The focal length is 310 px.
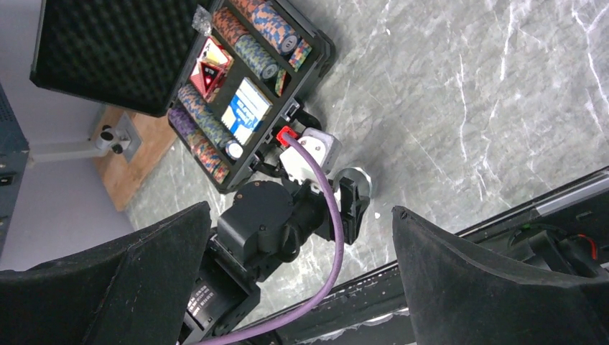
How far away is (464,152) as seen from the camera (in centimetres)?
40.0

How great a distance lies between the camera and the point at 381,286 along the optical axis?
19.62 inches

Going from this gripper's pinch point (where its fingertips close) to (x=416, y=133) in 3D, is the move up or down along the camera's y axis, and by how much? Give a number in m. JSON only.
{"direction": "up", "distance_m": 0.070}

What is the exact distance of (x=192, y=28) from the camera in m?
0.537

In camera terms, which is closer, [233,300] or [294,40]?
[233,300]

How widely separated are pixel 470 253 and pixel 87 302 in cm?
9.6

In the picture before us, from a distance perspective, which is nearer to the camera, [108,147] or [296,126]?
[296,126]

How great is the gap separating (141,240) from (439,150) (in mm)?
395

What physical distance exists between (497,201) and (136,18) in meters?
0.603

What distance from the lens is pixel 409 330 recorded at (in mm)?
482

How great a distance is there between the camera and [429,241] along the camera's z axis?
100 millimetres

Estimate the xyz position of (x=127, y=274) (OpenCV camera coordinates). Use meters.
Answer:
(-0.050, 0.028, 0.084)

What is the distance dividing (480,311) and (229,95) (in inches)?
20.22

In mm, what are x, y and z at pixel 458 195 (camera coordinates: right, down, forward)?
(198, 32, 413)

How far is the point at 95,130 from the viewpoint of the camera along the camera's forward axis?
0.918 meters

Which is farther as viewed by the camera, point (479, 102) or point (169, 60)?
point (169, 60)

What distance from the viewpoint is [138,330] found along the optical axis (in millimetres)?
90

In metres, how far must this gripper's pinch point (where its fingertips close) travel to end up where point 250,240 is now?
0.134

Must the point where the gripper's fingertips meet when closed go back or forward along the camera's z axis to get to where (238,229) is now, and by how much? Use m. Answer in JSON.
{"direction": "forward", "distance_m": 0.117}

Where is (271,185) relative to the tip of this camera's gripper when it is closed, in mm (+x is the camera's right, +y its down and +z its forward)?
(-31, -5, 151)

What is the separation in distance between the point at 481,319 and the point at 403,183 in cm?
39.2

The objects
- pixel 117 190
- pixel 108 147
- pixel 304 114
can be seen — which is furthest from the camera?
pixel 117 190

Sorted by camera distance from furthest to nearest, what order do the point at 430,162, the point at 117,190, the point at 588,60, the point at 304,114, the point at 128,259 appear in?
the point at 117,190 > the point at 304,114 > the point at 430,162 > the point at 588,60 > the point at 128,259

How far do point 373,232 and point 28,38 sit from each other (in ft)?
2.475

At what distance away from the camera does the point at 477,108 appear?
38.3cm

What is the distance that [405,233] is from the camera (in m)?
0.126

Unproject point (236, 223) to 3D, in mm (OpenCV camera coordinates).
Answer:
(-63, 45, 269)
